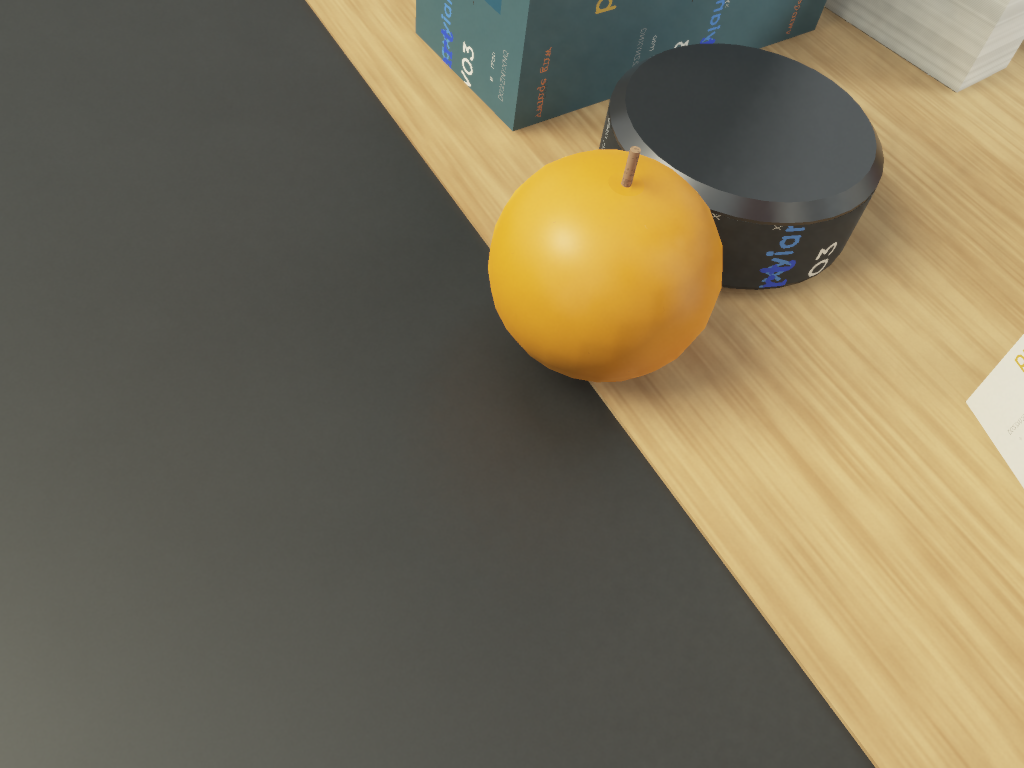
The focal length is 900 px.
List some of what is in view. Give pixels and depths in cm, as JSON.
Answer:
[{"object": "can", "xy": [754, 153], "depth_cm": 26.3}]

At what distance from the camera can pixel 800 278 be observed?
275mm

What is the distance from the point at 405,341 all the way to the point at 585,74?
0.12 metres

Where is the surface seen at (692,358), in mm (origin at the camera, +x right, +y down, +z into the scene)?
(52, -7, 259)

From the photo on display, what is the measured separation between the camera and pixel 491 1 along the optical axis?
29.1 centimetres

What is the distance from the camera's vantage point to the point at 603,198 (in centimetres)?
21.2

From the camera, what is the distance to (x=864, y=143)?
271 mm

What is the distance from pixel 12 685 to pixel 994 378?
0.25 metres

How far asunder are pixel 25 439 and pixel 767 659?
7.29 inches

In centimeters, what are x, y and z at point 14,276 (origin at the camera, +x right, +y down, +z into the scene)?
(-13.9, -3.0, 25.2)

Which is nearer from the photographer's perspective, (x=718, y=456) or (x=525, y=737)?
(x=525, y=737)

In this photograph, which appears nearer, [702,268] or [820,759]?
[820,759]

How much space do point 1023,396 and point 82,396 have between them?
244mm

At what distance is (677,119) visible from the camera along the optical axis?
26.9cm

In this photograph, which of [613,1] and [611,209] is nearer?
[611,209]

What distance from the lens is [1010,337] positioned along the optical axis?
27.8 centimetres

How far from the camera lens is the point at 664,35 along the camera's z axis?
1.055 ft

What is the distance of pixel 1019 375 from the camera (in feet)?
0.78
